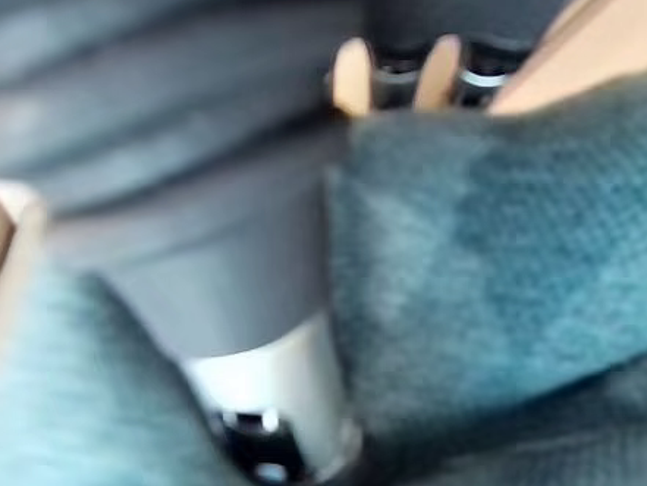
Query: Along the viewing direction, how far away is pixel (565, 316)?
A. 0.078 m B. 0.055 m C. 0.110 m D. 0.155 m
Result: A.
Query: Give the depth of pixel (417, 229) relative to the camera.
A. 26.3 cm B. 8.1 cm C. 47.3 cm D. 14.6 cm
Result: B.
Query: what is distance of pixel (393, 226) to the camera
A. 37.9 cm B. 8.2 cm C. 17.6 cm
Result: B.
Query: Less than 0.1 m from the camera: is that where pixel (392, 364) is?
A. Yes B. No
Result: A.
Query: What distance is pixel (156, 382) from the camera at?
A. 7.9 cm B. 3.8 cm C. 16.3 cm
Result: A.
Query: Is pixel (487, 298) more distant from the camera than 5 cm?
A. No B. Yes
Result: B.
